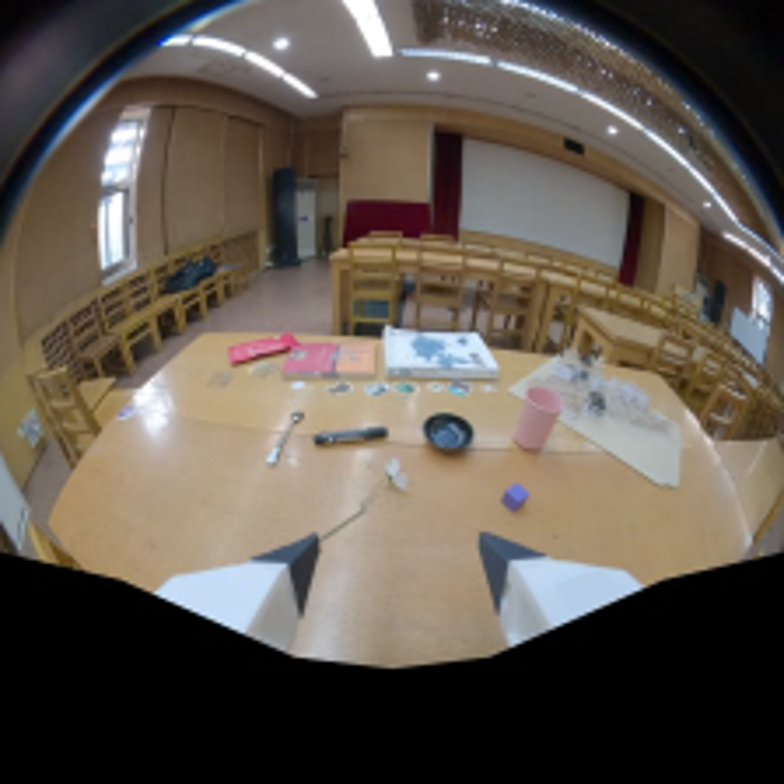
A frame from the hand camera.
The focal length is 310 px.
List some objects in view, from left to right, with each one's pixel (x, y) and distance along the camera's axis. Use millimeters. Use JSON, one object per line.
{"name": "red book", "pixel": [243, 351], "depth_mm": 813}
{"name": "red book", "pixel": [309, 358], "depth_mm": 775}
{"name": "wooden chair", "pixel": [372, 271], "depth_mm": 2289}
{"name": "wooden chair", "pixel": [439, 271], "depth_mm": 2183}
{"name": "black bowl", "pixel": [449, 432], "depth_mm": 573}
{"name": "wooden chair", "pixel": [509, 299], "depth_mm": 2419}
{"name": "purple cube", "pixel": [512, 498], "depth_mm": 423}
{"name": "pink cup", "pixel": [540, 407], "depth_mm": 487}

